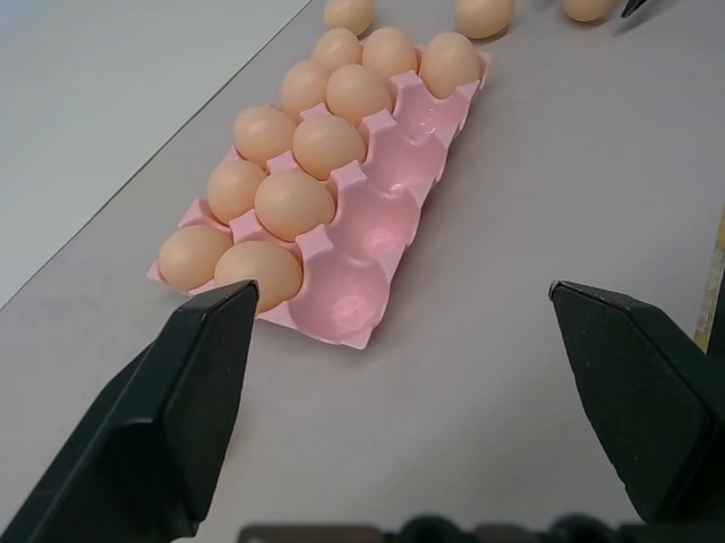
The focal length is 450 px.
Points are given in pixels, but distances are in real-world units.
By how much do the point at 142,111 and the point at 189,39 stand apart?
0.110m

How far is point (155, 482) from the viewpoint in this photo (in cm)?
6.3

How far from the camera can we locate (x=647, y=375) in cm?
7.0

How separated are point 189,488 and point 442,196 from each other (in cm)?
23.0

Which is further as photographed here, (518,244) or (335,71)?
(335,71)

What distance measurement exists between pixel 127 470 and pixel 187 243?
19.0 cm

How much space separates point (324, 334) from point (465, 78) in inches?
7.15

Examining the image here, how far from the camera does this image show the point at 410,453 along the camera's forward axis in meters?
0.191

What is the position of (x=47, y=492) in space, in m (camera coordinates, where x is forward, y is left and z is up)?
(0.052, 0.037, -0.026)

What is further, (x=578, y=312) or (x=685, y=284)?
(x=685, y=284)

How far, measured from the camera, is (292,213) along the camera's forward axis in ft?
0.759

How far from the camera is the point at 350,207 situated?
0.803ft

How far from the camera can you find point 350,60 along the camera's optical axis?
306 millimetres

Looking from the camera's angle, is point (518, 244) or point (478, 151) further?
point (478, 151)

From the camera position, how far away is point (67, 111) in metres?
0.419

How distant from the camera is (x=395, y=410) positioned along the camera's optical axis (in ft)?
0.666

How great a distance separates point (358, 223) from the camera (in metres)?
0.248

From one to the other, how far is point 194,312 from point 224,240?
0.177 m

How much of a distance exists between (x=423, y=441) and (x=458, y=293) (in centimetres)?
7.6

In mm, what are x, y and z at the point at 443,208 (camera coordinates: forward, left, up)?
(264, -48, 38)

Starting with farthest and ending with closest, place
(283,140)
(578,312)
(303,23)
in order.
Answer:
(303,23), (283,140), (578,312)

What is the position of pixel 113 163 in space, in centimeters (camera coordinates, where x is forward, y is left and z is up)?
(35.8, 20.0, 8.9)

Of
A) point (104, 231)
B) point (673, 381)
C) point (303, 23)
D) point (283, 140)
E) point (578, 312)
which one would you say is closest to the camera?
point (673, 381)
